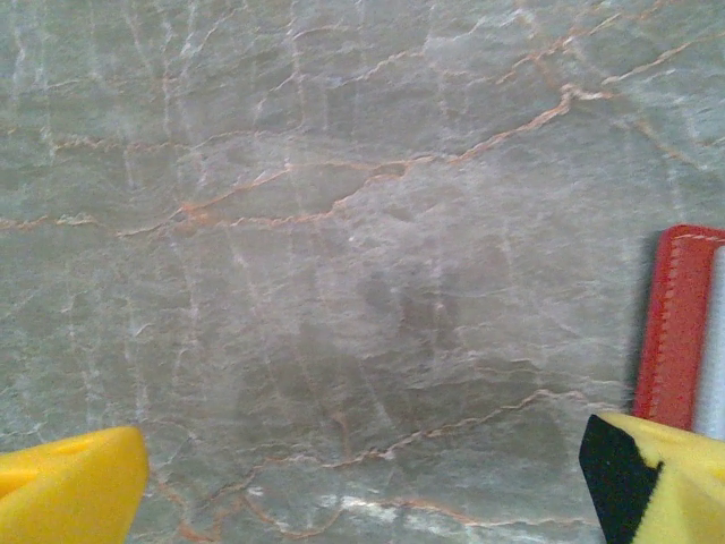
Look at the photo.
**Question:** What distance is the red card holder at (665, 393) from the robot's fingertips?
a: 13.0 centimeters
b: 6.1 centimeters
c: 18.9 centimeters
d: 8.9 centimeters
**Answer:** d

